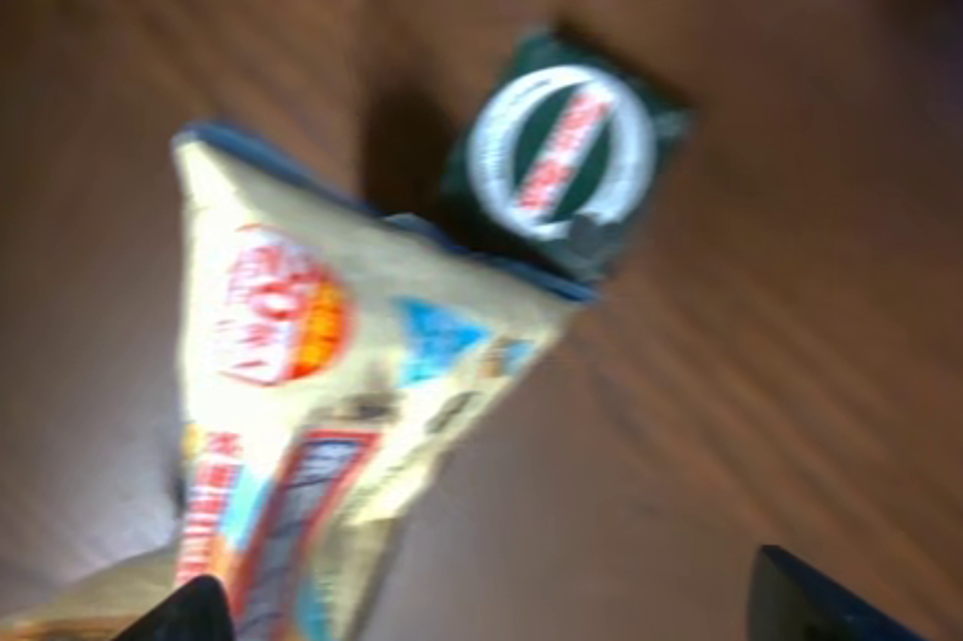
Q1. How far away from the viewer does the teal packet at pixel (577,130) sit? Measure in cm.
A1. 24 centimeters

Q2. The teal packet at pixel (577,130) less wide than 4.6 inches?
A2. yes

